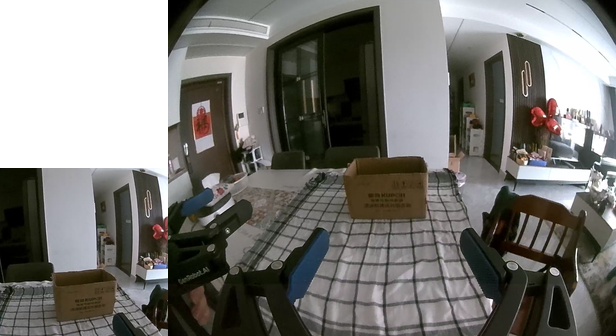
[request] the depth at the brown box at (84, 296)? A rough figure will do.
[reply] 0.5 m.
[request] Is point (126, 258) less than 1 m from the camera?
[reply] No.
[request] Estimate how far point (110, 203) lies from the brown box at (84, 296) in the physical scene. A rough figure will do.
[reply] 3.8 m.
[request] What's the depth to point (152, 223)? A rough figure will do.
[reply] 2.6 m.
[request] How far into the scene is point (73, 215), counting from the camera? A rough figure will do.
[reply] 1.6 m.
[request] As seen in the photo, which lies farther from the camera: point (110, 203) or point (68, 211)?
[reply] Point (110, 203).
